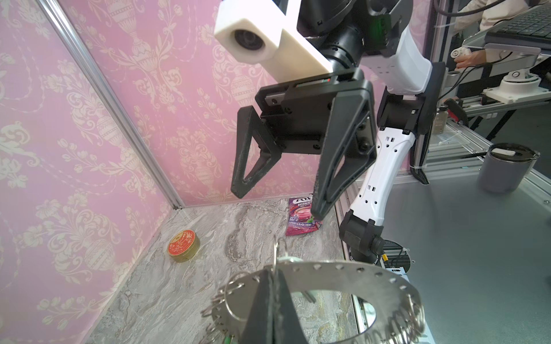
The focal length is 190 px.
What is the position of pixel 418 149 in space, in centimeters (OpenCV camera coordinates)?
(48.4, -6.1, 64.3)

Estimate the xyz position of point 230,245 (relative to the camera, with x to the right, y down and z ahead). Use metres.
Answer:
(-0.142, 0.241, 0.650)

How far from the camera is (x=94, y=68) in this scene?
2.058 ft

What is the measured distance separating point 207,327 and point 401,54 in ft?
2.11

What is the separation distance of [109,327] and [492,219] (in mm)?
1066

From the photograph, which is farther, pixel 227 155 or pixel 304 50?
pixel 227 155

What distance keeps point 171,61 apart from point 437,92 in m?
0.70

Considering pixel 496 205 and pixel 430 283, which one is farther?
pixel 496 205

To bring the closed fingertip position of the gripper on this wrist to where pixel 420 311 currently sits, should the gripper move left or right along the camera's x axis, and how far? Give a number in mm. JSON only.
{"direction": "right", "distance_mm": 80}

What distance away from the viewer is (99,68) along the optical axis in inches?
25.26

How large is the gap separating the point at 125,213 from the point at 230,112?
51.6 centimetres

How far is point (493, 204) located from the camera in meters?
0.53

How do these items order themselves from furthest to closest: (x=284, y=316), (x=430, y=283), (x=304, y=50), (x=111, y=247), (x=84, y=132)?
(x=111, y=247) > (x=84, y=132) > (x=430, y=283) > (x=304, y=50) > (x=284, y=316)

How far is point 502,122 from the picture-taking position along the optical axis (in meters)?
1.18

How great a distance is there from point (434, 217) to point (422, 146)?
0.22m

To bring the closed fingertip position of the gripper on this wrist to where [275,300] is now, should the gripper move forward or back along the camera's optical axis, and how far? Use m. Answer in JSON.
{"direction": "back", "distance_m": 0.022}

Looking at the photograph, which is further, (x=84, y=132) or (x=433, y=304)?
(x=84, y=132)

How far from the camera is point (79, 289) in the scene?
55.2cm

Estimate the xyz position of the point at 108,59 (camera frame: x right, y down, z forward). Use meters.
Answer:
(-0.533, -0.332, 0.624)

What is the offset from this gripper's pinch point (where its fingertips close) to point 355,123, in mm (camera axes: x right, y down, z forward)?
(54, -78, 32)

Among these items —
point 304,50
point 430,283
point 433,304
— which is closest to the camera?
point 304,50

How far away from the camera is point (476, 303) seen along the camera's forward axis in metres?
0.39

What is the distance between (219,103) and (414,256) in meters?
0.70

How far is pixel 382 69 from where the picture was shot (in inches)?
11.74

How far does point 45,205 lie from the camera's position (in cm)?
50.3

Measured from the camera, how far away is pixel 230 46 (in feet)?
0.42

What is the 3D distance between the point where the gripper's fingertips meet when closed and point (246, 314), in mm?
38
